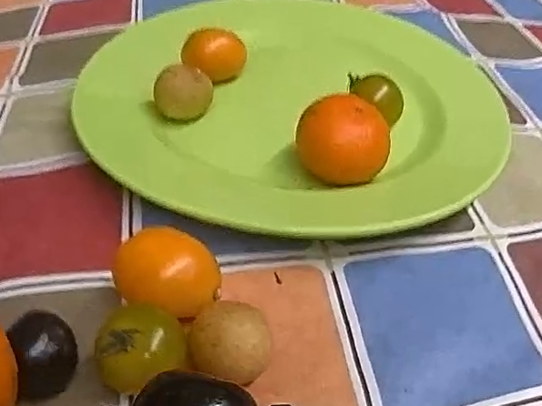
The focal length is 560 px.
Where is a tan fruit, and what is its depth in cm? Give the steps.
Position in the image: (232, 340)
Endpoints: (187, 326), (272, 353)
Size in the image = √((272 − 187)² + (353 − 326)²) = 89 px
Physical size ≈ 2.7 cm
Depth = focal length × physical size ÷ size in the image = 560 × 2.7 ÷ 89 = 17.0 cm
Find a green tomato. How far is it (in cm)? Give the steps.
Position in the image: (141, 347)
Endpoints: (96, 366), (179, 323)
Size in the image = √((179 − 96)² + (366 − 323)²) = 93 px
Physical size ≈ 2.9 cm
Depth = focal length × physical size ÷ size in the image = 560 × 2.9 ÷ 93 = 17.5 cm
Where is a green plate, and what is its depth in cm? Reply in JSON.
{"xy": [260, 199], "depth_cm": 21.4}
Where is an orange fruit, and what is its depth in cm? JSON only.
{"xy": [166, 272], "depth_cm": 18.1}
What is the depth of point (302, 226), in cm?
19.8
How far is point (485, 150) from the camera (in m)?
0.228
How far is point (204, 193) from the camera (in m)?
0.217
